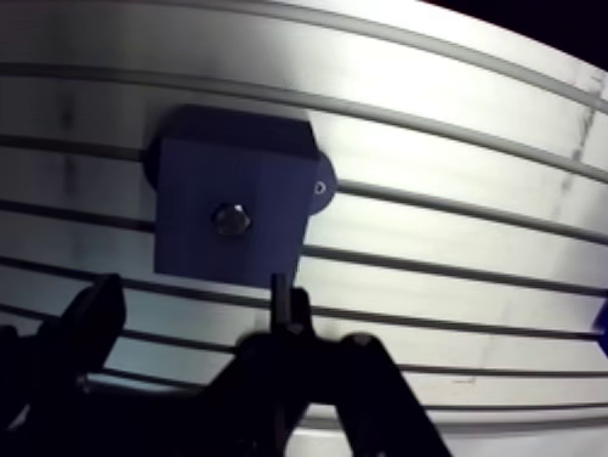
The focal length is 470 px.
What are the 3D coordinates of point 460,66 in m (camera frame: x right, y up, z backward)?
(0.096, 0.099, -0.260)

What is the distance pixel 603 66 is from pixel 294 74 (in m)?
0.216

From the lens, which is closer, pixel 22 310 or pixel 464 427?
pixel 22 310

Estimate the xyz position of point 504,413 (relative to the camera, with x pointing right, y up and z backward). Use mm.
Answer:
(210, -189, -423)

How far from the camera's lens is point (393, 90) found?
0.266m

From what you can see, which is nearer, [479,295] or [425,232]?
[425,232]

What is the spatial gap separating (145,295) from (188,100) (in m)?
0.149

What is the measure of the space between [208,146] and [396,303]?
199mm

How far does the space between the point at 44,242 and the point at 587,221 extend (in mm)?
413

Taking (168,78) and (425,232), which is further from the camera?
(425,232)

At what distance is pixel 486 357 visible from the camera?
37.8 cm

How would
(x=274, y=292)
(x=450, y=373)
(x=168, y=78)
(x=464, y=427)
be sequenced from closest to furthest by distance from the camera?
(x=274, y=292)
(x=168, y=78)
(x=450, y=373)
(x=464, y=427)

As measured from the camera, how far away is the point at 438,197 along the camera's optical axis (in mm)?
308

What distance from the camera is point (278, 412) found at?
0.100m

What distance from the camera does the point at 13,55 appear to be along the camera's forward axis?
9.30 inches

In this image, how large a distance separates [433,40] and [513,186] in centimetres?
11.5

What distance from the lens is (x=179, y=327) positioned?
342 mm

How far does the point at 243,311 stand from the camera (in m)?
0.337

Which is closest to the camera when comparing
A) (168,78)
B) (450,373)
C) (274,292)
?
(274,292)

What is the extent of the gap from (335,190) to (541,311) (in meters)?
0.220

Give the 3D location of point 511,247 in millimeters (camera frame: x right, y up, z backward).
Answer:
(156, -13, -324)

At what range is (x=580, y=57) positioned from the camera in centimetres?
25.7

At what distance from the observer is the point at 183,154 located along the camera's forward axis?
20.7 centimetres
